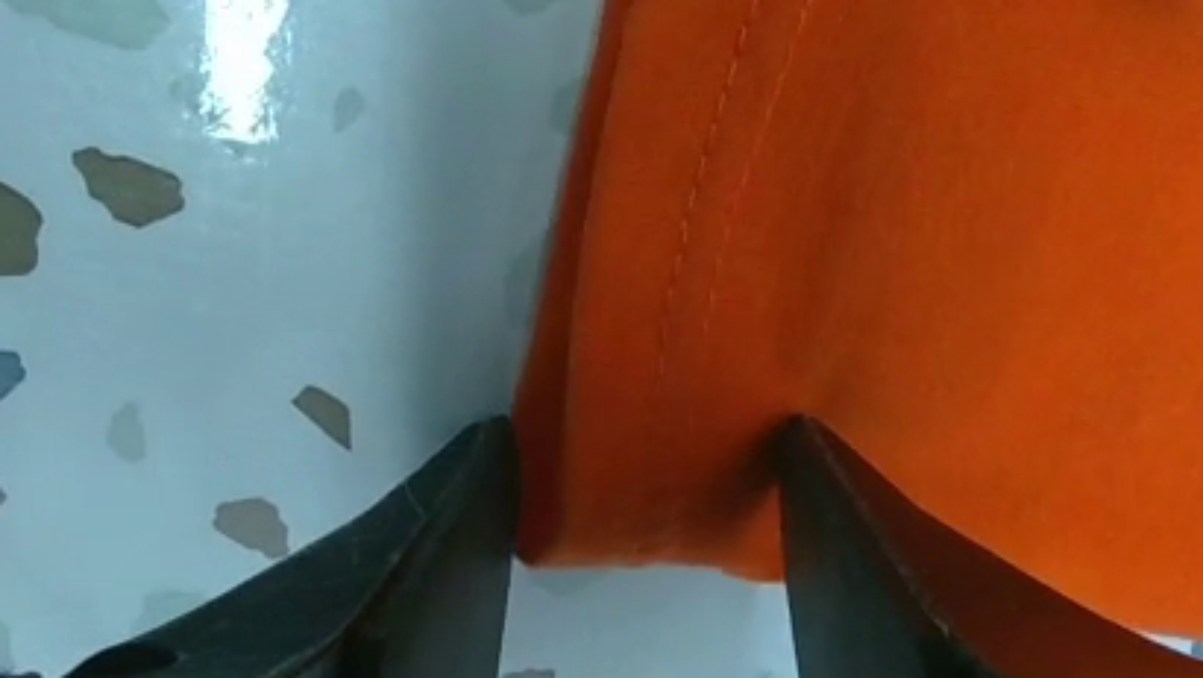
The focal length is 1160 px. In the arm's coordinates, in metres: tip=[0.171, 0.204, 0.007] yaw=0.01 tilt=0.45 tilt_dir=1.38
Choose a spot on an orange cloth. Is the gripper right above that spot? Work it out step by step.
Orange cloth: at (1075, 127)
Where the gripper would land: (640, 447)
Gap right in the image ~ 0.050 m
Gap up in the image ~ 0.041 m
Image right, in the arm's axes = (cos(yaw), sin(yaw)) = (cos(0.01), sin(0.01)) = (1.000, 0.010)
Image up, in the arm's axes = (-sin(yaw), cos(yaw)) = (-0.010, 1.000)
Move = gap right * image right + gap up * image up = 0.050 * (1.000, 0.010) + 0.041 * (-0.010, 1.000) = (0.050, 0.042) m
Goal = tip + move = (0.171, 0.204) + (0.050, 0.042) = (0.221, 0.246) m
Length of the move = sqrt(0.050**2 + 0.042**2) = 0.065 m
Lined up (within 0.02 m)? 0.065 >= 0.02, so no
